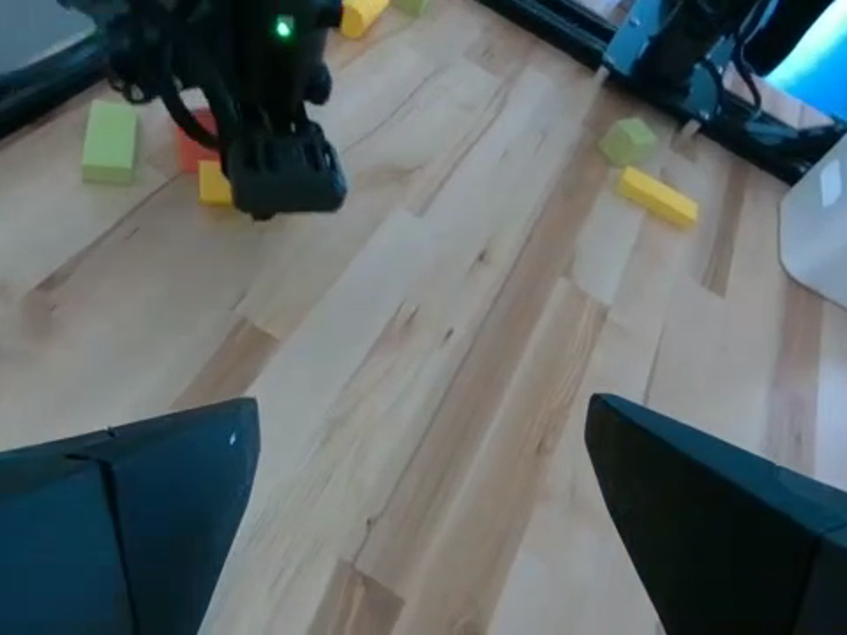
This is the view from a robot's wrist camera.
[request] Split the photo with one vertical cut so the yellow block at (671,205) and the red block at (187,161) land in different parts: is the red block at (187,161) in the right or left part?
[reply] left
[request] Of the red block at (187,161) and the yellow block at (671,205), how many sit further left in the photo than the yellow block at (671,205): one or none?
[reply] one
